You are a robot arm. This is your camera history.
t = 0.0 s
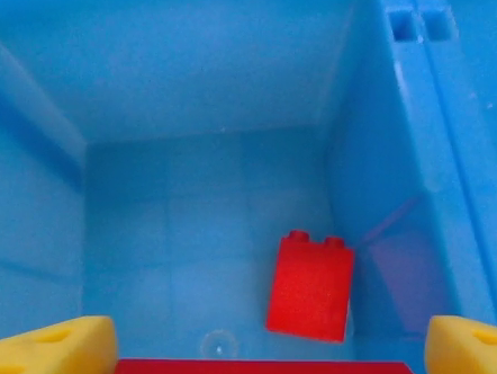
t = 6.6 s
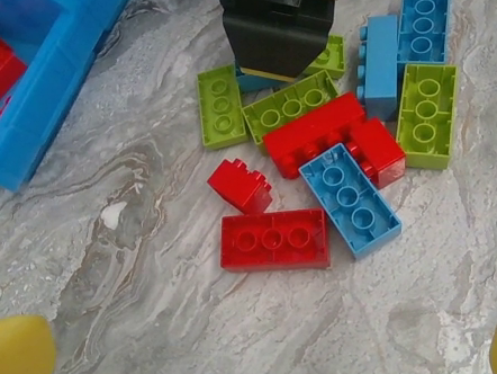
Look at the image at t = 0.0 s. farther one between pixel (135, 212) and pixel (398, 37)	pixel (135, 212)
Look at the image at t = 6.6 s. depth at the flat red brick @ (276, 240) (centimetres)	26.7
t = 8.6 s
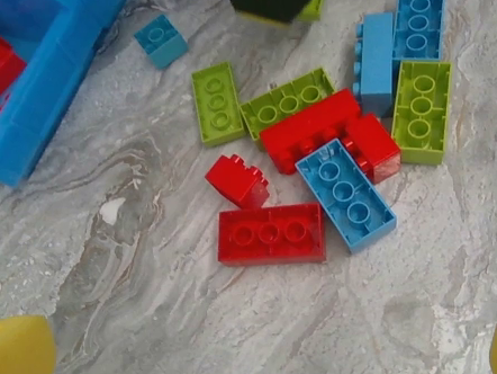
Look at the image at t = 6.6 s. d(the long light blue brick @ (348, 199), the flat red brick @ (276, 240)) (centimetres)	5.1
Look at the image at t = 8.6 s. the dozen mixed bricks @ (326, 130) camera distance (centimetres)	27.4
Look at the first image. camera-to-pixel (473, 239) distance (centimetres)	11.0
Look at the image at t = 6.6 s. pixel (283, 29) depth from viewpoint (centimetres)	23.8
